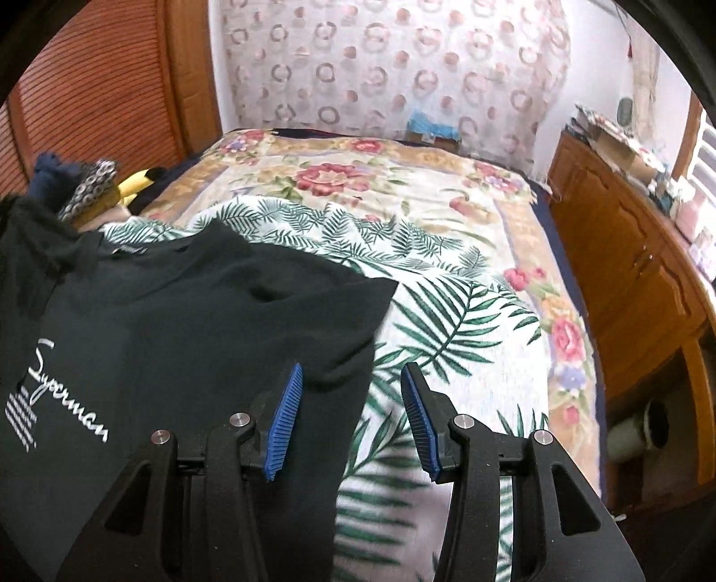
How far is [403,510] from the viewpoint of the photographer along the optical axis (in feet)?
0.338

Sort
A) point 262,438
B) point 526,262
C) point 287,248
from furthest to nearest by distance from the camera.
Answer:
1. point 526,262
2. point 287,248
3. point 262,438

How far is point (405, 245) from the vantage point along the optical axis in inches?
23.92

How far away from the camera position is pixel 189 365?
0.151 m

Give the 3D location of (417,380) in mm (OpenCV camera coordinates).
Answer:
(26, 33, 102)

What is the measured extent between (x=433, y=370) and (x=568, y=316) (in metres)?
0.600

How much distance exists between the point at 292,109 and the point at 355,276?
1.982 m

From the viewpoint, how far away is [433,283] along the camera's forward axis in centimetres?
19.5

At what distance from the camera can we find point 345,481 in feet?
0.373

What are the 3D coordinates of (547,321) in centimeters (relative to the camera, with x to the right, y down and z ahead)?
(44.2, 5.5, 50.1)

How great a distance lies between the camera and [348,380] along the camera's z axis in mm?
146

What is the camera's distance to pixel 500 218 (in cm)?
75.6

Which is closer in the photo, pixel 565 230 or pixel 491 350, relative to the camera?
pixel 491 350

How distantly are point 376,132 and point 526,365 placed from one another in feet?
6.185

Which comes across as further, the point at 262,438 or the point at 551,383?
the point at 551,383

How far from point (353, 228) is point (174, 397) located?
0.533m

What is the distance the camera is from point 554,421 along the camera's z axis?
355 mm

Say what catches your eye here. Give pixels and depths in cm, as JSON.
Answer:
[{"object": "bed", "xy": [470, 314], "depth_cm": 17.7}]
